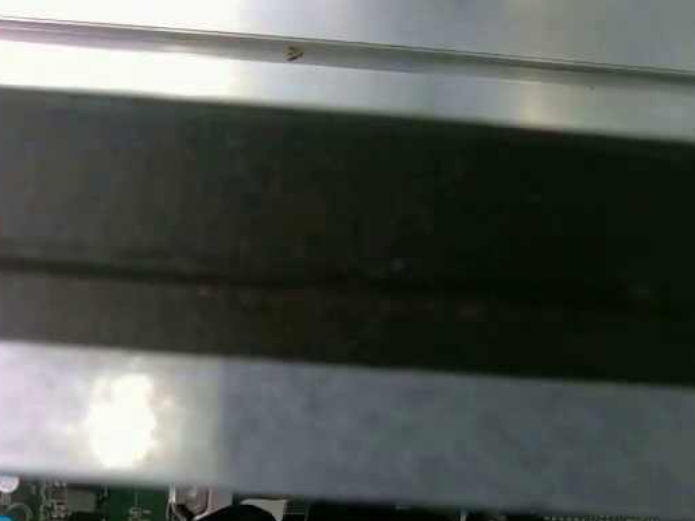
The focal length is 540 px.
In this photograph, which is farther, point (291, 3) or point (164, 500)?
point (291, 3)

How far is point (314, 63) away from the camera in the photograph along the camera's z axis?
20.0 cm

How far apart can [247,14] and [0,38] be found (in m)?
0.092

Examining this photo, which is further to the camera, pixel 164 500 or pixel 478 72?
pixel 478 72

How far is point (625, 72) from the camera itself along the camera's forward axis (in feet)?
0.678

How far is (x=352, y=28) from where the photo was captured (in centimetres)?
20.0

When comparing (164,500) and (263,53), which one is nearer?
(164,500)

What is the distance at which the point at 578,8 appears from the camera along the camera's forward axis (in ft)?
0.672

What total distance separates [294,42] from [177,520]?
6.72 inches

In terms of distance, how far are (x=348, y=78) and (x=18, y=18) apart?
0.124 metres

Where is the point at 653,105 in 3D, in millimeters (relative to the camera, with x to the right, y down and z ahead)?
(117, -59, 209)

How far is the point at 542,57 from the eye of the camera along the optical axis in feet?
0.671

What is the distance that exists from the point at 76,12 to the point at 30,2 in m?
0.017

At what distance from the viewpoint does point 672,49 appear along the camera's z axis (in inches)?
8.14

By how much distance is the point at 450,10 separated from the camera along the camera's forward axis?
202mm

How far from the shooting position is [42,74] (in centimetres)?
19.4

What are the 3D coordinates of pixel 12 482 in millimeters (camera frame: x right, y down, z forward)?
(-104, 69, 160)

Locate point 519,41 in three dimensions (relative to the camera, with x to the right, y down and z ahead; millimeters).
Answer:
(65, -83, 204)

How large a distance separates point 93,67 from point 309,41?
0.081 metres

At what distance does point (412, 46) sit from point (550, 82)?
0.178 feet

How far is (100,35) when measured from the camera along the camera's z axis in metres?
0.193
